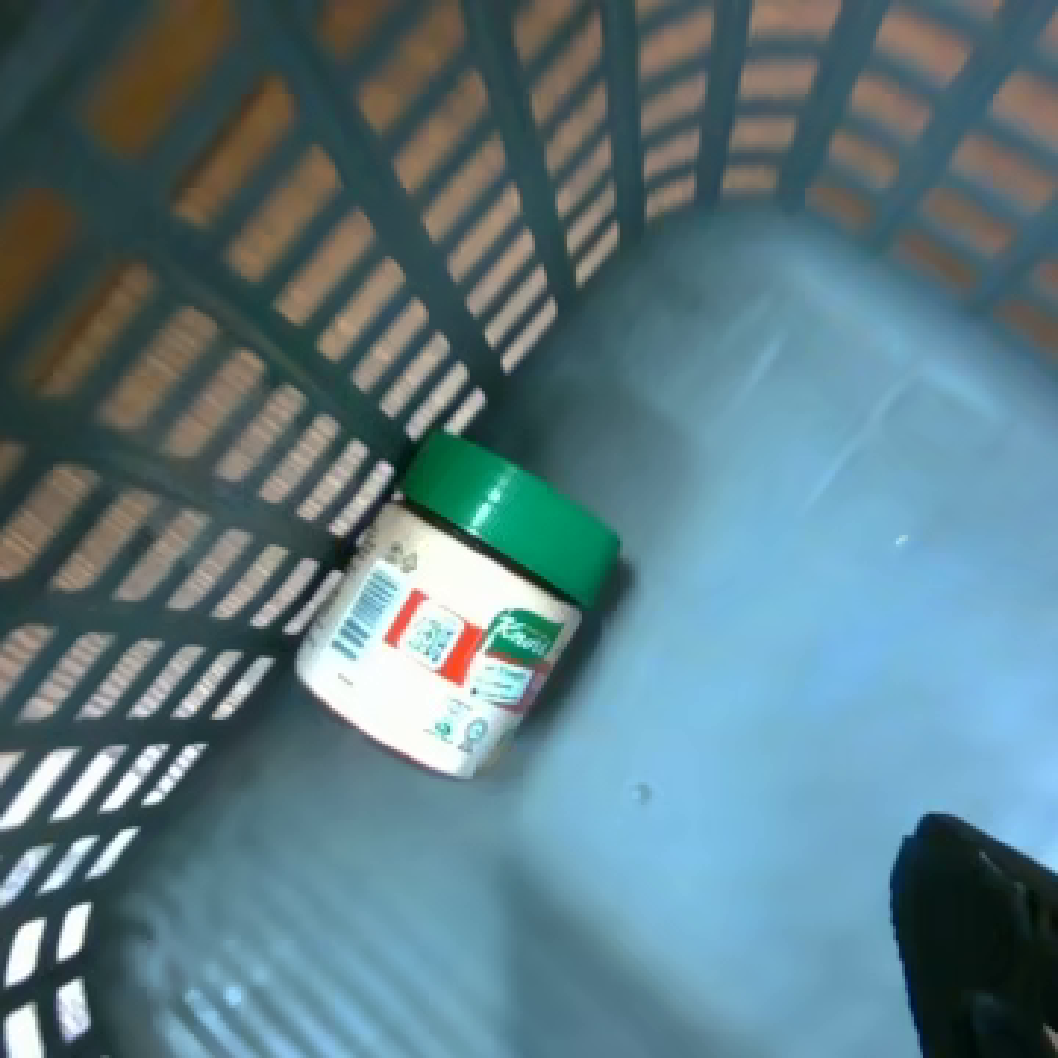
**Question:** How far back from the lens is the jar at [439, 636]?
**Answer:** 25.1 cm

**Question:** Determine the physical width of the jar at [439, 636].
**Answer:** 6.2 cm

